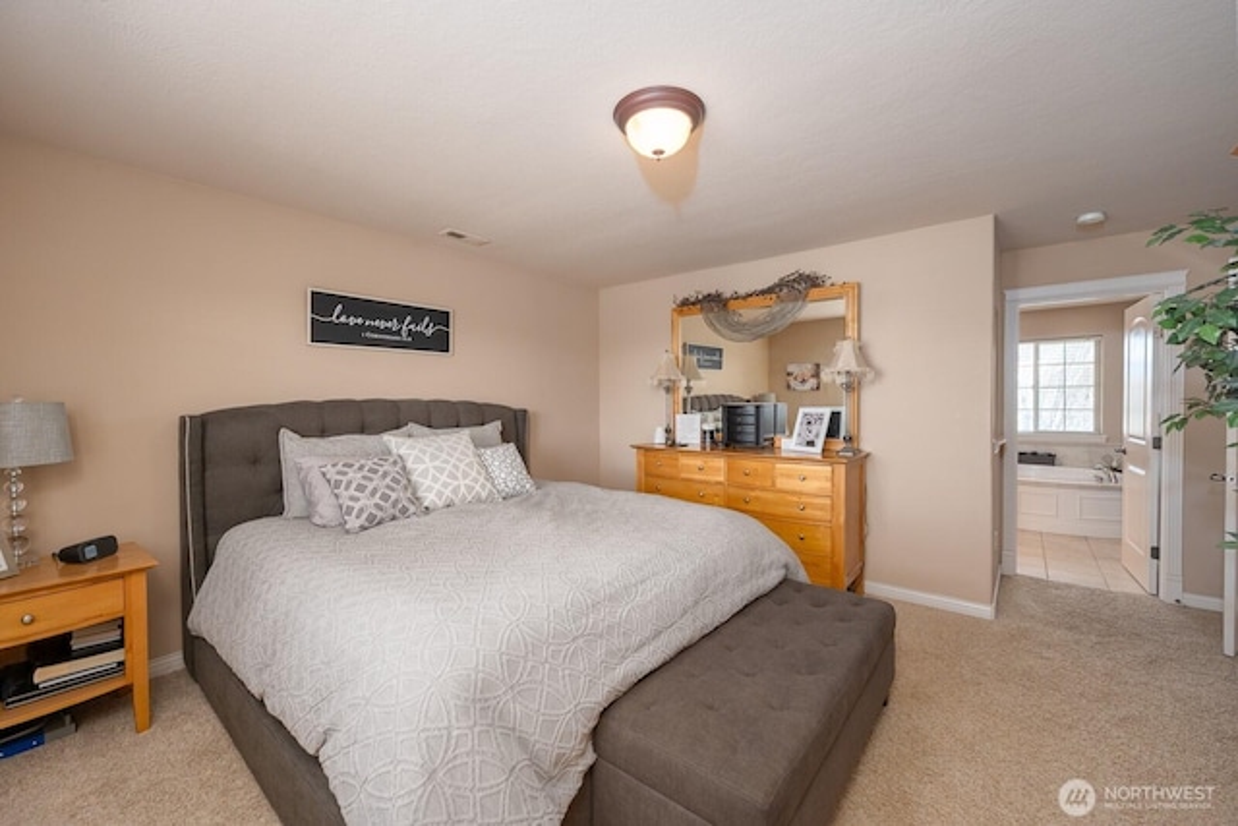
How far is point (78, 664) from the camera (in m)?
1.918
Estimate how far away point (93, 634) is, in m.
2.023
